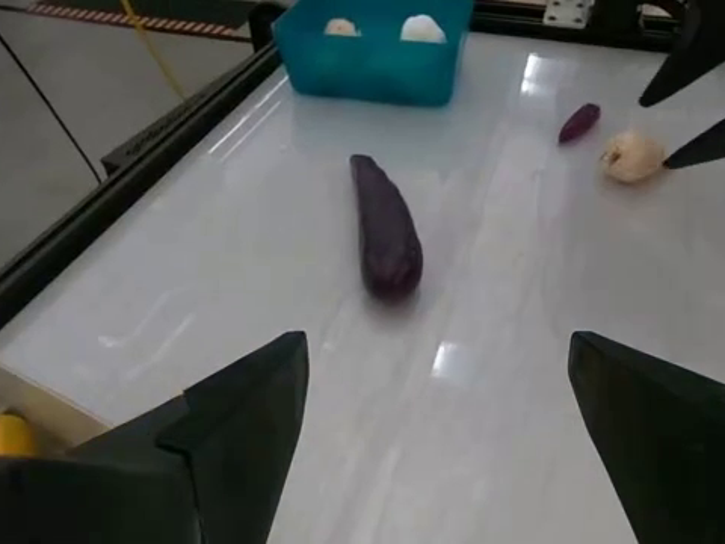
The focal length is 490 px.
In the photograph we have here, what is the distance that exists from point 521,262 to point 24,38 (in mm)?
3811

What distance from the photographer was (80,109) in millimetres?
2459

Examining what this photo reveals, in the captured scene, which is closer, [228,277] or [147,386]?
[147,386]

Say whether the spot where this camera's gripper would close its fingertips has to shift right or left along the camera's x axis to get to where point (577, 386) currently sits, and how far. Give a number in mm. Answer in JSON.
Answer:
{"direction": "right", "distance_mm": 28}

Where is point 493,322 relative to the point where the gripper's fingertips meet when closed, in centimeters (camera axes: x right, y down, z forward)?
(6.5, 1.2, 19.6)

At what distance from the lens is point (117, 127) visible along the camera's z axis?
230.8cm

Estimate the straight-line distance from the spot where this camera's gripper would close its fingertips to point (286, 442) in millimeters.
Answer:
38

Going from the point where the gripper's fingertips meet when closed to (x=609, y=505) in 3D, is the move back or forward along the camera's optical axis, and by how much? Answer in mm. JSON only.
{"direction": "forward", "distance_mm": 115}

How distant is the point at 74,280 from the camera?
354 millimetres

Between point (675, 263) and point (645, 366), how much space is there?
29.9 centimetres

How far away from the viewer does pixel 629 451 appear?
0.267 feet

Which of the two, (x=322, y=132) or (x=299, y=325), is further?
(x=322, y=132)

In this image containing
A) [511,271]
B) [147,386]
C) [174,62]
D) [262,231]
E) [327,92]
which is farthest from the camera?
[174,62]

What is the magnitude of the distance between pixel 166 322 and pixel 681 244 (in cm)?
36.2

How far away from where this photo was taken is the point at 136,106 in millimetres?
2426

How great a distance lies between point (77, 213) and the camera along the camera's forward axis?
1.270 ft

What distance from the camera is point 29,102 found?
2583 millimetres

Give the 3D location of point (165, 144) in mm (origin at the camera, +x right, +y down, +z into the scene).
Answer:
(-174, -113, 447)

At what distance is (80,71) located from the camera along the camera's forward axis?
2.756 meters

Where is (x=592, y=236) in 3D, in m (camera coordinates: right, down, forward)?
(0.171, -0.026, 0.352)

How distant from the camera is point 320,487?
0.792ft

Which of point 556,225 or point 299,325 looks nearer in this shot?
point 299,325

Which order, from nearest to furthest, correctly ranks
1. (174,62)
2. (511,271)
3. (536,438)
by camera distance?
(536,438), (511,271), (174,62)

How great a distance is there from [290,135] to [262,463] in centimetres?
42.5

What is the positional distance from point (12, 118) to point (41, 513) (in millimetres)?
3063

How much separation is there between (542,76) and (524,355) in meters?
0.373

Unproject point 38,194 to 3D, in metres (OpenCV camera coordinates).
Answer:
(-1.290, -0.310, 2.032)
